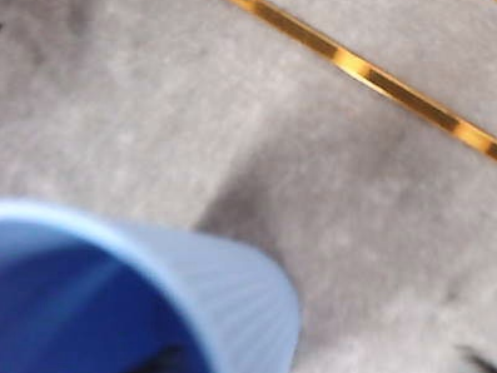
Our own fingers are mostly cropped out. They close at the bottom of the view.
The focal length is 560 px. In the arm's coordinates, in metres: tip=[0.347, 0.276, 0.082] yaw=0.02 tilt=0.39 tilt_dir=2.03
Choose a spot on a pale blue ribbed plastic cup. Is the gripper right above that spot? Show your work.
Pale blue ribbed plastic cup: pixel (46, 301)
Spot straight below the gripper: (357, 320)
Error right in the image ≈ -0.078 m
Error up in the image ≈ 0.010 m
Image right, in the arm's axes = (cos(yaw), sin(yaw)) = (cos(0.02), sin(0.02)) = (1.000, 0.020)
Image up, in the arm's axes = (-sin(yaw), cos(yaw)) = (-0.020, 1.000)
Move = error right × image right + error up × image up = -0.078 × (1.000, 0.020) + 0.010 × (-0.020, 1.000) = (-0.078, 0.008) m
New position = tip + move = (0.347, 0.276) + (-0.078, 0.008) = (0.269, 0.284) m
Length of the move = √((-0.078)² + 0.008²) = 0.078 m
Lined up (within 0.02 m)? 0.078 ≥ 0.02, so no
